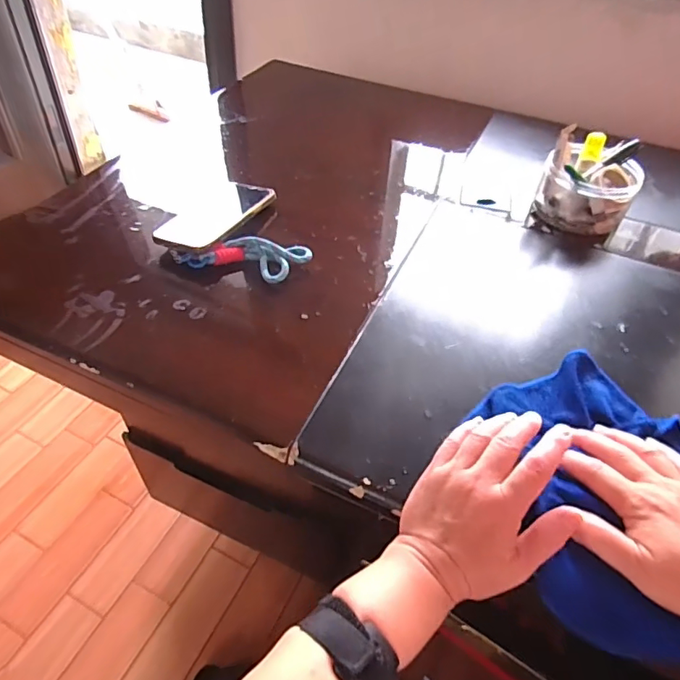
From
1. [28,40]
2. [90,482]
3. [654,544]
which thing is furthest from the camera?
[28,40]

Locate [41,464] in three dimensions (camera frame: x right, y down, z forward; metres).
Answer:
(-0.705, 0.294, 1.173)

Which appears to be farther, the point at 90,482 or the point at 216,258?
the point at 90,482

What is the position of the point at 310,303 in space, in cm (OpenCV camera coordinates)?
(-3.3, -3.9, 54.8)

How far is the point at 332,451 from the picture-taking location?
0.422 meters

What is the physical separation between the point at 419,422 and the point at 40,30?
2025mm

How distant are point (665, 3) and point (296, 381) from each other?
90.5 cm

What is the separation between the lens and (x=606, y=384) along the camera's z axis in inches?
19.13

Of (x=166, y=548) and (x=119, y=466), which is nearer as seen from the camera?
(x=166, y=548)

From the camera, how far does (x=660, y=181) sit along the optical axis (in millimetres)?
857

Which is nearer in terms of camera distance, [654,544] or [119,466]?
[654,544]

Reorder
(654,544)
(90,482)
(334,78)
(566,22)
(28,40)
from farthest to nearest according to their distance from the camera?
(28,40), (90,482), (334,78), (566,22), (654,544)

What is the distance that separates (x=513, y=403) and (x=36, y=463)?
1152 mm

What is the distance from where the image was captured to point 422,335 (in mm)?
523

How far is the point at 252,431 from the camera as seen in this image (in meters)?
0.439

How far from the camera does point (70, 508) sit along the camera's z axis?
1122 mm

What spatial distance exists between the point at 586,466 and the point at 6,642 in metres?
1.098

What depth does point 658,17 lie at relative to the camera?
0.851 meters

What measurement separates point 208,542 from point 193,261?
743 millimetres

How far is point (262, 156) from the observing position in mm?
1130

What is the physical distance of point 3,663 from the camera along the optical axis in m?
0.918

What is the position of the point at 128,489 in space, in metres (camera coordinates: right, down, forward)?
(-0.490, 0.345, 1.153)

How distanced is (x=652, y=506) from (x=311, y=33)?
1.169m
